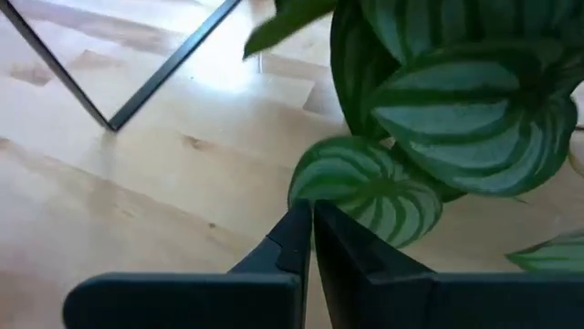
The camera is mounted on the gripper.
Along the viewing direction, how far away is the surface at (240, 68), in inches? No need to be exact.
That's 9 in.
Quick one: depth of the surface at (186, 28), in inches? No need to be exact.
The surface at (186, 28) sits about 10 in away.
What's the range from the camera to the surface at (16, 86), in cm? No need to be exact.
Depth: 22 cm.
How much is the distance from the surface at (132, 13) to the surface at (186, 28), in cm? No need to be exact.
Best guess: 6 cm.
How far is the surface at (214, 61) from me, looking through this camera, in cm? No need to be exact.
Close to 23 cm.
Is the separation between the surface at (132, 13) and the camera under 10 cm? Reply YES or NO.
NO
